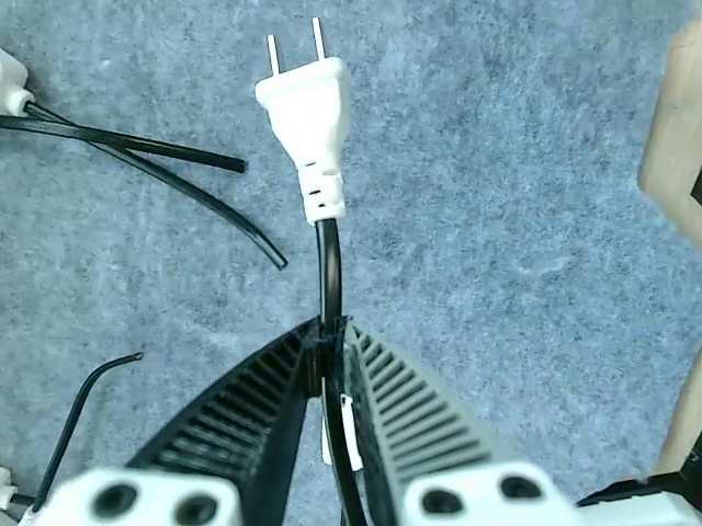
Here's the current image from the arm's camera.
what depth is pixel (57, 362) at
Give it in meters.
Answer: 0.254
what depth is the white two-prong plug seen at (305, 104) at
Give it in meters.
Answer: 0.119
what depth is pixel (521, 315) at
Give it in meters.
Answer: 0.221
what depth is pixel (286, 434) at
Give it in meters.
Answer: 0.100
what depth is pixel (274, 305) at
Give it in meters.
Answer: 0.232
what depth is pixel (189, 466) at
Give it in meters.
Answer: 0.080
